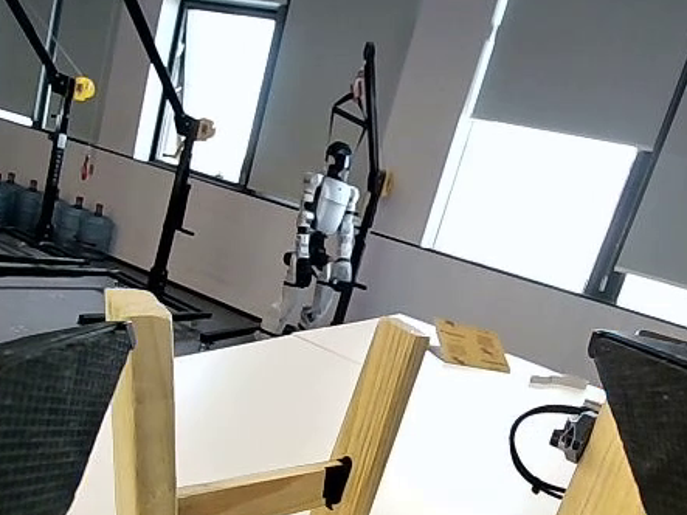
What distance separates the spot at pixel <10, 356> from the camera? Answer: 0.068 m
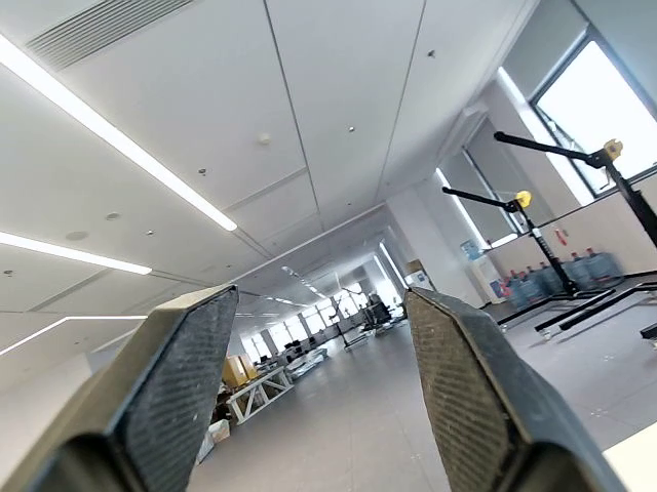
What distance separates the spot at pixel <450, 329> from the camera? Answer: 0.070 m
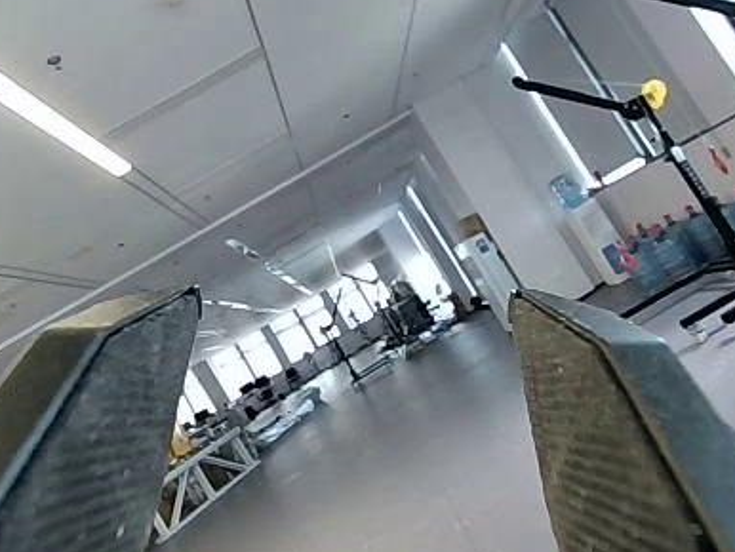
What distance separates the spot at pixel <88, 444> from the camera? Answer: 0.066 m
